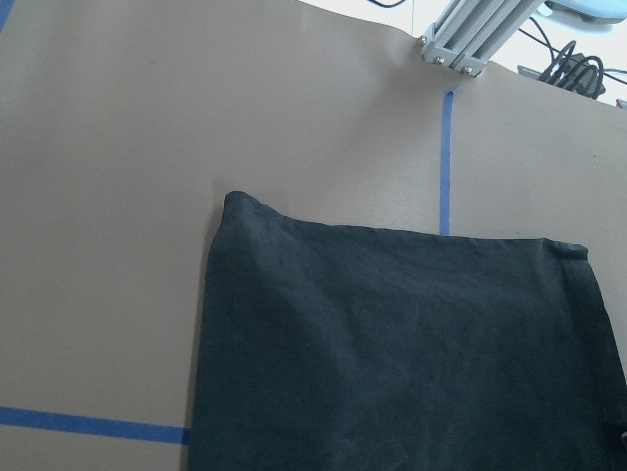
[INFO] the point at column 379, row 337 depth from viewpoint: 35.9 cm.
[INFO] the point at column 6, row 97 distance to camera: 34.6 cm.
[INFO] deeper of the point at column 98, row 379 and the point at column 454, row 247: The point at column 454, row 247.
